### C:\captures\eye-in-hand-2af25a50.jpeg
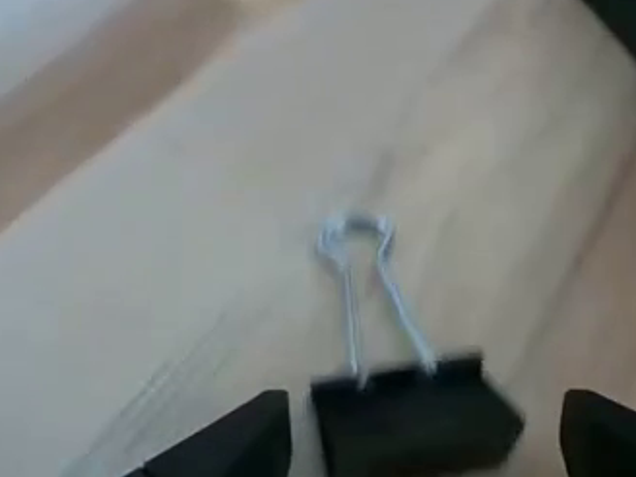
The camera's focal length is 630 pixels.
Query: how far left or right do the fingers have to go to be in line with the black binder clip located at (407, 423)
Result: Left: 0.4 cm.
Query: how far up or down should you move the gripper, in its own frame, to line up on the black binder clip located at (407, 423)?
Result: Down: 0.1 cm.
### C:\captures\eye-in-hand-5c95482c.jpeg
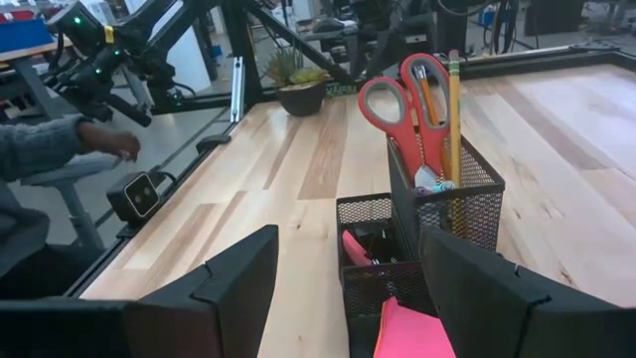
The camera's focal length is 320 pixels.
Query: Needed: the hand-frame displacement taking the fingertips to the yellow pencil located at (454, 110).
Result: Right: 9.1 cm / up: 2.1 cm / forward: 14.9 cm.
